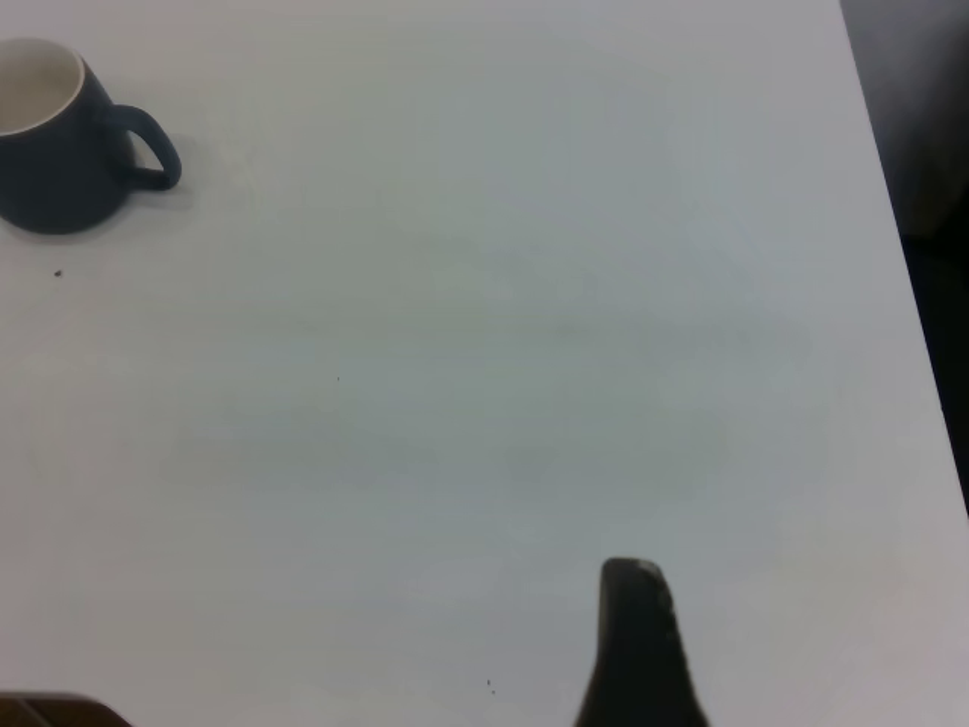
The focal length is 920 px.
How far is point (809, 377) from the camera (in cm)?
52.1
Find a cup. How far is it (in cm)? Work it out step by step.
Position in the image: (68, 170)
Opposite edges: (90, 68), (90, 226)
Apparent size = 226 - 68 = 158 px
Actual size ≈ 9.5 cm
Distance from the camera = focal length × actual size / apparent size = 920 × 9.5 / 158 = 55.3 cm
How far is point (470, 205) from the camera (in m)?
0.576
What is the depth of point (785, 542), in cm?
47.6
